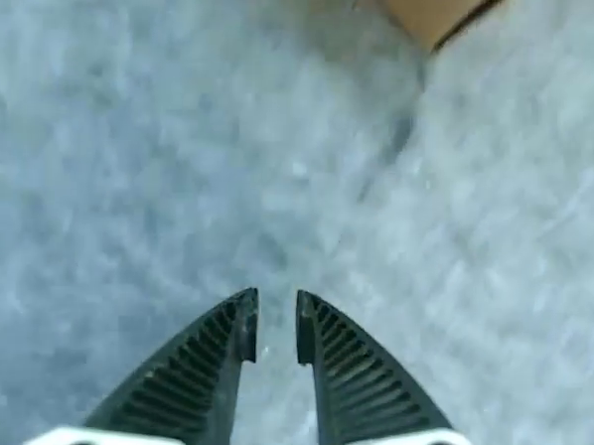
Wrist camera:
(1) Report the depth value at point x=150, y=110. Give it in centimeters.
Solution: 13.3
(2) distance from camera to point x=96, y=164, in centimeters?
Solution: 12.8
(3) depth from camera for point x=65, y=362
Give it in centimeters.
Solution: 12.1
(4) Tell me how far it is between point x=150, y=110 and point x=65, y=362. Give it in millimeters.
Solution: 74
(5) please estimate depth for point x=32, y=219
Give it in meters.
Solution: 0.123
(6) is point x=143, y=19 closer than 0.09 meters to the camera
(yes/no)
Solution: No.
